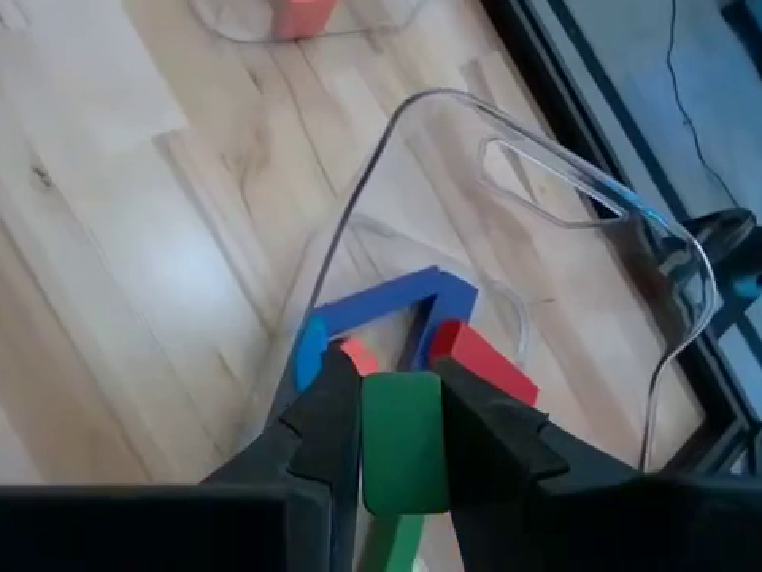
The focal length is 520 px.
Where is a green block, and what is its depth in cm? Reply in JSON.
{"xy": [405, 486], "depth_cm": 8.8}
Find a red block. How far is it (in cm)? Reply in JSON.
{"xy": [457, 342], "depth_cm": 25.7}
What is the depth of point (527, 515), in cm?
6.4
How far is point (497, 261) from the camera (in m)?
0.322
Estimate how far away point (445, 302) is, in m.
0.277
